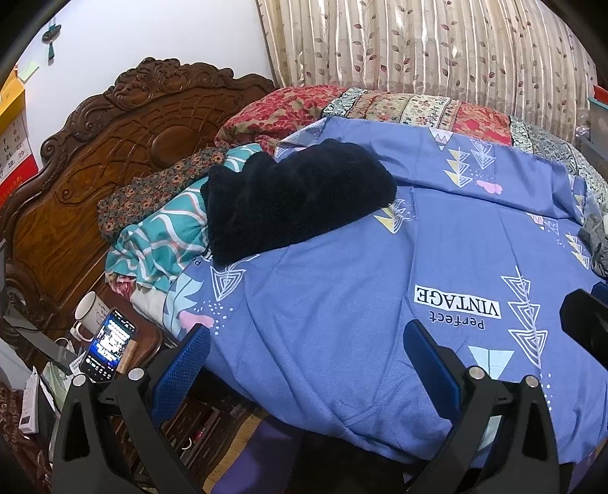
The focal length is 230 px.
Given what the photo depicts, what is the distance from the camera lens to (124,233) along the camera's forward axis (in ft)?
1.693

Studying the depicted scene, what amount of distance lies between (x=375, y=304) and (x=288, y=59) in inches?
63.17

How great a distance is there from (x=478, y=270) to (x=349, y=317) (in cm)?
28.4

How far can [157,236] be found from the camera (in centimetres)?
46.1

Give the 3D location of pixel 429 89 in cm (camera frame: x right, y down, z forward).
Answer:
(73.6, -98.9, 95.3)

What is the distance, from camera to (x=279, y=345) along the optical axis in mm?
330

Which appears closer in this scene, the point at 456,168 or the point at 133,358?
the point at 133,358

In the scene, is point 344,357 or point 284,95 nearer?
point 344,357

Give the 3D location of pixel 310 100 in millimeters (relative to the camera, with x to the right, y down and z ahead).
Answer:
(21, -629, 780)

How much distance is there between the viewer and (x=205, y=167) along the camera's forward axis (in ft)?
1.950

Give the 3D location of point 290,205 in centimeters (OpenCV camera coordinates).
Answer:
(-3.2, -11.7, 51.0)

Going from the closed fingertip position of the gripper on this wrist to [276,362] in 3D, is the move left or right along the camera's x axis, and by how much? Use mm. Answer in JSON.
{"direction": "left", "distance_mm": 42}

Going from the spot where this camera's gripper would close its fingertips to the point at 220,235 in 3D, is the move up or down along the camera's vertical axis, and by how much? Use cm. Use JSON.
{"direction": "up", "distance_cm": 8.2}

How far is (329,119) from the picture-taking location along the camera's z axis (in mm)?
754

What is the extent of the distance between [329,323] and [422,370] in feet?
0.907

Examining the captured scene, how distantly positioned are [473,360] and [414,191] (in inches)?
19.34

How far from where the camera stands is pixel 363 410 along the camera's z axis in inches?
9.70

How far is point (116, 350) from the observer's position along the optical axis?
0.344 m

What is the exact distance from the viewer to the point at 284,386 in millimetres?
299

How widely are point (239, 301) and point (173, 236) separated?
0.231 m

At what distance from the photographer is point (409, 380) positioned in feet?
0.830

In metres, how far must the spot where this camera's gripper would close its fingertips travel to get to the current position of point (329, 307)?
0.256

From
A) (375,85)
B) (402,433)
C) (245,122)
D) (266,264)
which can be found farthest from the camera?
(375,85)

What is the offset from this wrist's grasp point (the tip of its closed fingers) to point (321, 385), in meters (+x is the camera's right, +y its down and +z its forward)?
(0.022, 0.140, 0.152)

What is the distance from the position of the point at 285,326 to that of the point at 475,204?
59.3 centimetres

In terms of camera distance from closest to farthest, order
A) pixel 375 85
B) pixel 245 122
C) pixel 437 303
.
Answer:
pixel 437 303, pixel 245 122, pixel 375 85

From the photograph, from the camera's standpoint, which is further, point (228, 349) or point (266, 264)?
point (266, 264)
